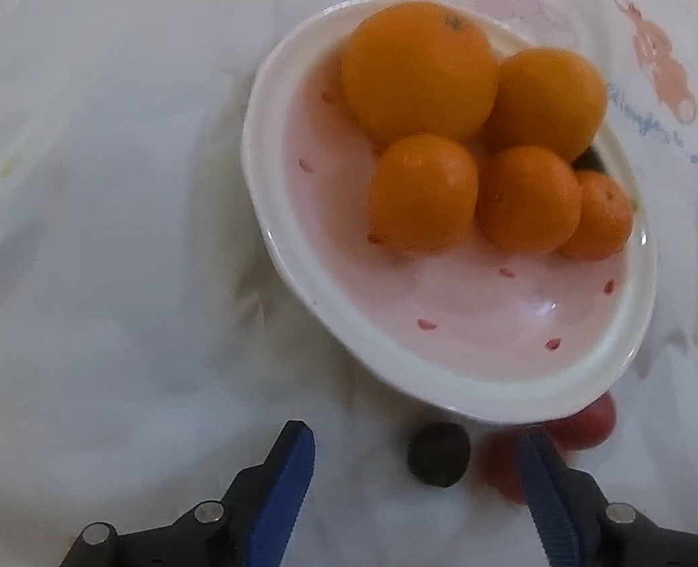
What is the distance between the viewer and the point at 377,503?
0.404ft

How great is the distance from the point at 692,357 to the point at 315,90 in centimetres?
25.2

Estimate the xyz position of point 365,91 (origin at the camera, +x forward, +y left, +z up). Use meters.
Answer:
(0.135, -0.004, 0.068)

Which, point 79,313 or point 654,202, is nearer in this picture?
point 79,313

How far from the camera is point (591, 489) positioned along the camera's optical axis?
7.3cm

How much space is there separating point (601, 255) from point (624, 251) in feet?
0.09

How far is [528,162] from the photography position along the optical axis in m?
0.14

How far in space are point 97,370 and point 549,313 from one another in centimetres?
17.4

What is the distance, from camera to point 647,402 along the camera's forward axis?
0.548 ft

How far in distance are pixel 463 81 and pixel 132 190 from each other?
11.5 centimetres

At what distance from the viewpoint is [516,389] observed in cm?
13.0

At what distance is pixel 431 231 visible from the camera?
127mm

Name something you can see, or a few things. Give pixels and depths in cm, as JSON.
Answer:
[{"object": "white-and-pink plate", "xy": [467, 397], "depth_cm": 11.9}, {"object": "dark grape", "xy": [438, 453], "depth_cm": 12.5}]

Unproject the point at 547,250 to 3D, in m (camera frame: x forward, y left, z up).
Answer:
(0.149, -0.077, 0.014)

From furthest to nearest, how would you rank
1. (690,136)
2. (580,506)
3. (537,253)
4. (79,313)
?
(690,136) → (537,253) → (79,313) → (580,506)

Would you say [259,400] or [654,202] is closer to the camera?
[259,400]

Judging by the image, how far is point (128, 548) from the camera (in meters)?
0.07

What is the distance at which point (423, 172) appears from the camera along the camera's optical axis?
0.12m
